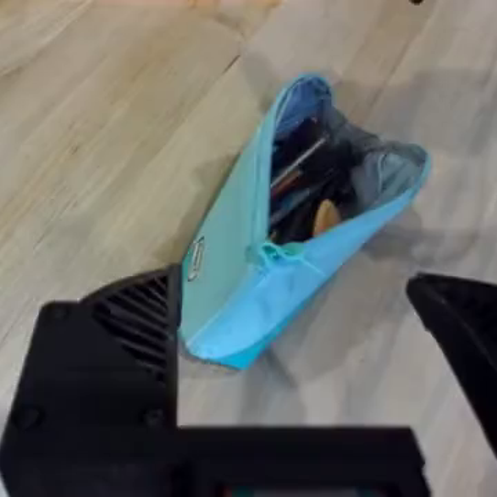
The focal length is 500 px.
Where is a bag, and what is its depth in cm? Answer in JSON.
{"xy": [253, 278], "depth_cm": 29.8}
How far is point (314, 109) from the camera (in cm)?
40.2
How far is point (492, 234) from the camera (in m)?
0.468
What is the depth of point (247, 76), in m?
0.479
